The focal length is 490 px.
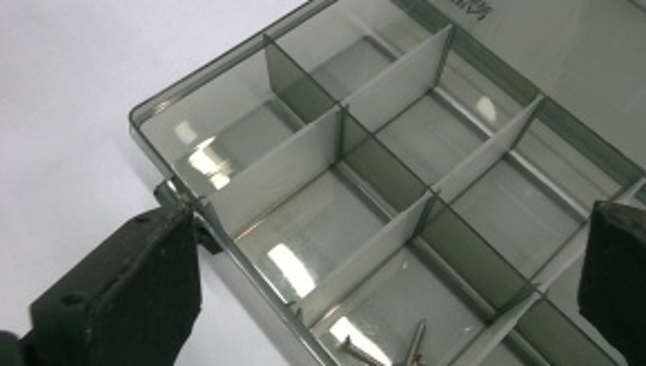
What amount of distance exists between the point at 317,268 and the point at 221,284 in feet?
0.126

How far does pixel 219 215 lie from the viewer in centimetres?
17.8

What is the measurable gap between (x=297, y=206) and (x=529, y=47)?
0.146 m

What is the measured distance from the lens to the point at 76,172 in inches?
8.62

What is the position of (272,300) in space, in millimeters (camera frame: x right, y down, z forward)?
(-16, 37, 153)

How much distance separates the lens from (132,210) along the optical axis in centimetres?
21.0

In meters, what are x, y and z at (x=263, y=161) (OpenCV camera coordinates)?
(-0.021, -0.007, 0.174)

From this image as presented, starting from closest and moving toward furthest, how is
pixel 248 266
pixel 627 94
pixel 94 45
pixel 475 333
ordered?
pixel 248 266
pixel 475 333
pixel 627 94
pixel 94 45

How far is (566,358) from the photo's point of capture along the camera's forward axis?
0.161m

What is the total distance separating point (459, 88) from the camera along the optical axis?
0.235 m

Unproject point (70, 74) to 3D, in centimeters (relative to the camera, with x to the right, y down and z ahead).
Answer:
(-12.3, -5.3, 24.4)

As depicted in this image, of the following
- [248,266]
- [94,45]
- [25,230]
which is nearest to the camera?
[248,266]

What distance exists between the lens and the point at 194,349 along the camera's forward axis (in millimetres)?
183

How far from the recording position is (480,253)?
0.540ft

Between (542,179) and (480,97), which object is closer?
(542,179)

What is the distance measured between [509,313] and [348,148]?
9.0 cm

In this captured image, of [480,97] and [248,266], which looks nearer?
[248,266]

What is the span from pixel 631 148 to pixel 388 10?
13.3cm

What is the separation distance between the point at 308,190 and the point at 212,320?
6.6cm

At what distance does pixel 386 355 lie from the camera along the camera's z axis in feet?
0.588

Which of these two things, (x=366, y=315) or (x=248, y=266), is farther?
(x=366, y=315)

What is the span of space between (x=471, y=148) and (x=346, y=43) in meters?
0.082

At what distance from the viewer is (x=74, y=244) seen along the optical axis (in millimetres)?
204
